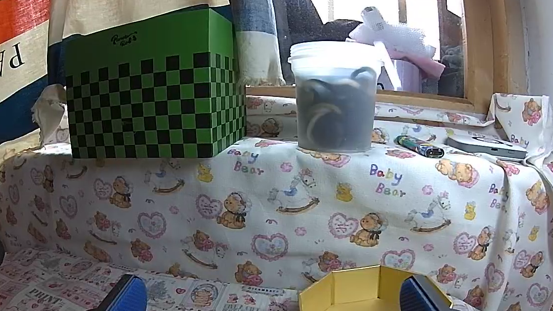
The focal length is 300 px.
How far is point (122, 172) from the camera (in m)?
0.297
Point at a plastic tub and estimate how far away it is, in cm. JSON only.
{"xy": [336, 75], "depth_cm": 25.6}
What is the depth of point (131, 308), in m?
0.089
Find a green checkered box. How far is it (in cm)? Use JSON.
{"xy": [151, 86], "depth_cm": 24.4}
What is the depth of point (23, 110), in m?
0.293
